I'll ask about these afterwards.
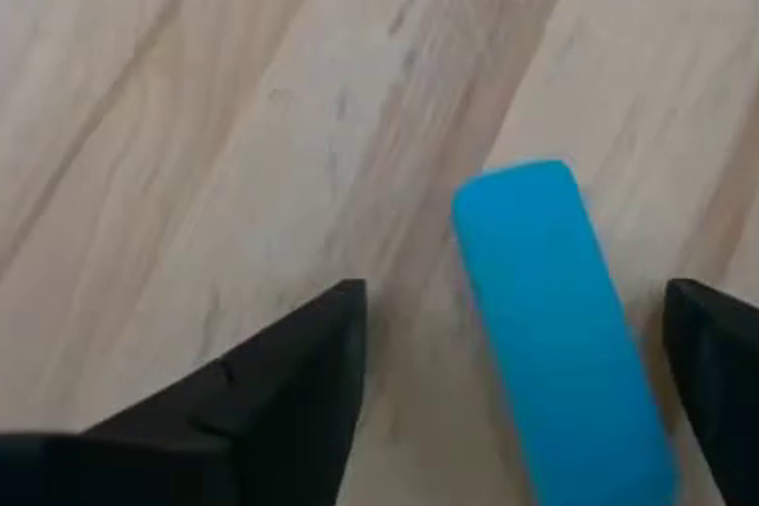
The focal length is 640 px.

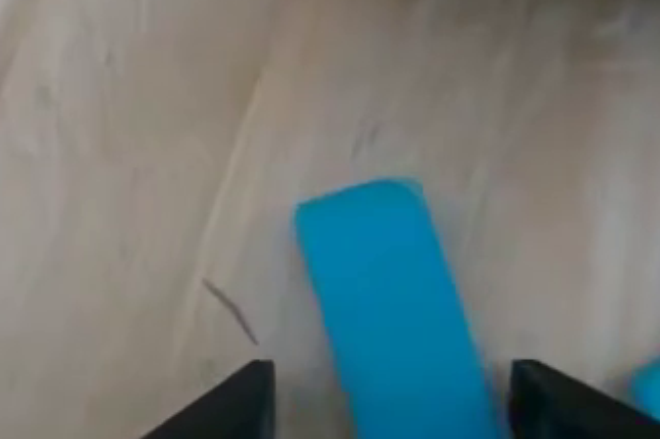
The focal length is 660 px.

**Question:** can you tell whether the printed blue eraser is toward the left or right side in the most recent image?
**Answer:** right

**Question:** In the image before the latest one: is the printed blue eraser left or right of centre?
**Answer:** right

